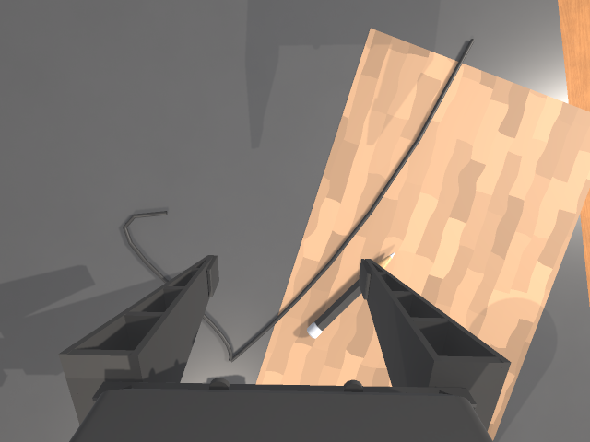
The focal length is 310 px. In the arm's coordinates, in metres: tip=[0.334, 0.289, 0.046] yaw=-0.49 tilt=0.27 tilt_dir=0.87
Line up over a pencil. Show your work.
Pencil: pixel (340, 305)
Spot straight below the gripper: (284, 246)
Offset right in the image ≈ 0.043 m
Offset up in the image ≈ -0.043 m
Image right, in the arm's axes = (cos(yaw), sin(yaw)) = (cos(-0.49), sin(-0.49)) = (0.882, -0.471)
Image up, in the arm's axes = (-sin(yaw), cos(yaw)) = (0.471, 0.882)
Move = offset right × image right + offset up × image up = 0.043 × (0.882, -0.471) + (-0.043) × (0.471, 0.882) = (0.018, -0.058) m
Target = tip + move = (0.334, 0.289) + (0.018, -0.058) = (0.352, 0.231) m
Distance to move = √(0.018² + (-0.058)²) = 0.061 m
Lined up to begin with (within 0.02 m)? 0.061 ≥ 0.02, so no
